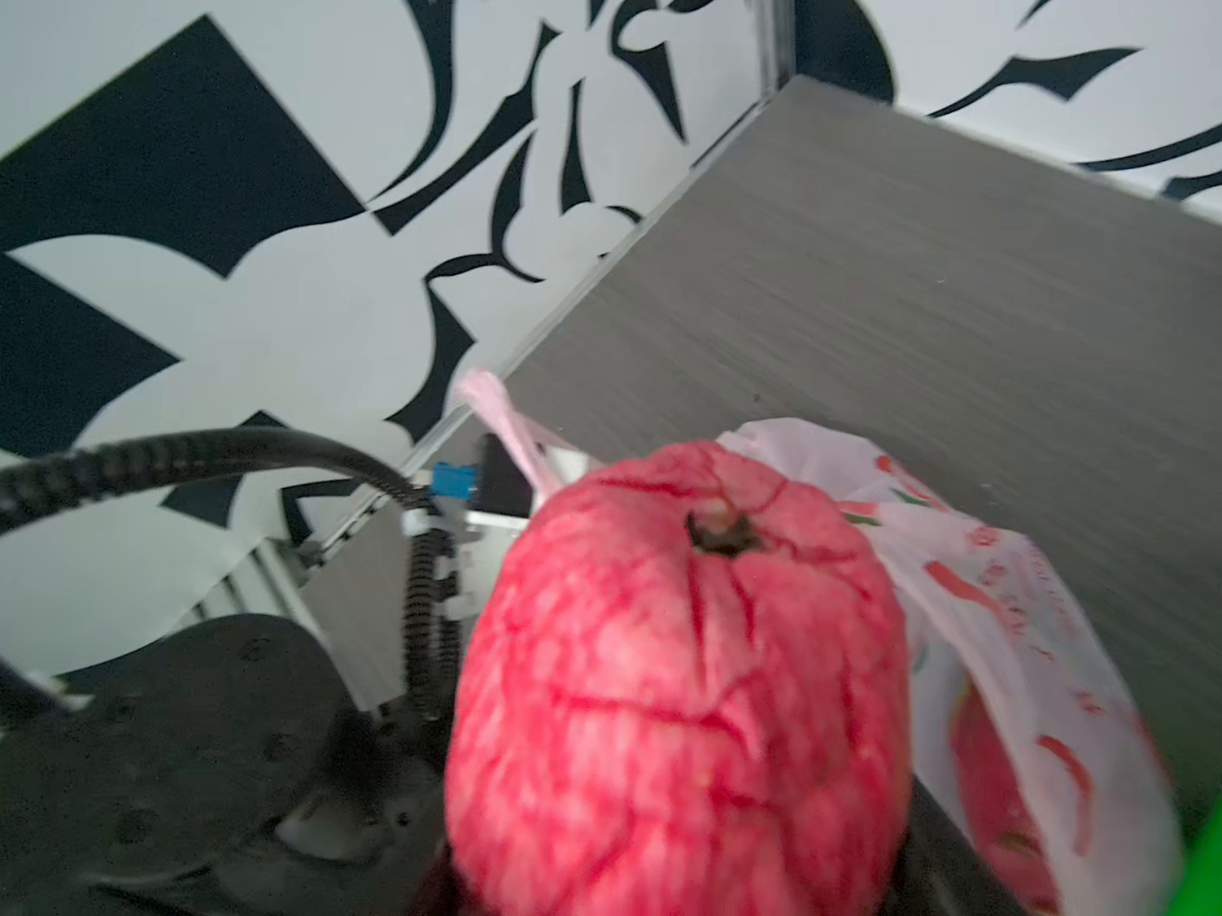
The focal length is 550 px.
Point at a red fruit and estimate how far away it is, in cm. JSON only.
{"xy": [678, 755], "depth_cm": 5.8}
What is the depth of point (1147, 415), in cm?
38.6
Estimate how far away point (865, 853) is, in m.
0.064
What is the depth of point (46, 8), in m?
0.278
